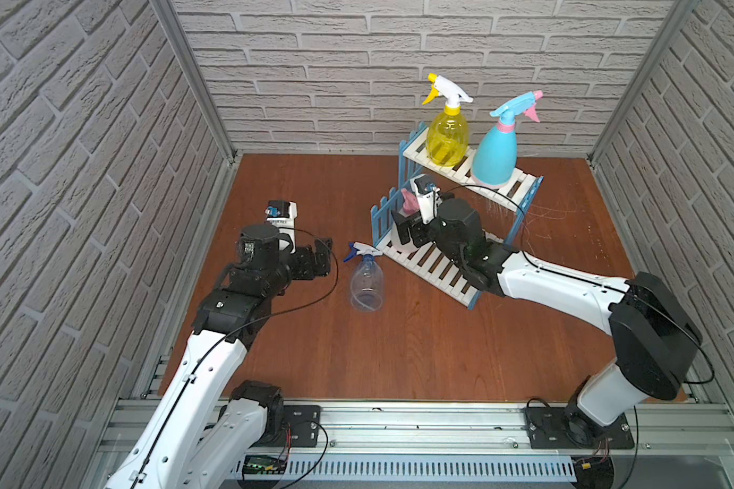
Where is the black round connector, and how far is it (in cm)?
(594, 475), 71.1 cm
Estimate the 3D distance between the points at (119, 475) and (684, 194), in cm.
111.0
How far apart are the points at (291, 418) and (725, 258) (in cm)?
92.7
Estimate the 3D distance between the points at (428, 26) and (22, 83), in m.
0.775
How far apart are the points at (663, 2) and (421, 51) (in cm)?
56.7
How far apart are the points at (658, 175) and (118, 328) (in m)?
1.287
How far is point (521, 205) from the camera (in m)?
0.750
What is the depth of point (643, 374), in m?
0.463
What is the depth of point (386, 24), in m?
0.937
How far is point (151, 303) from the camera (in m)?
0.885
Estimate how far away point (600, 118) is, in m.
1.157
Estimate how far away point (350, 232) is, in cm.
104.8
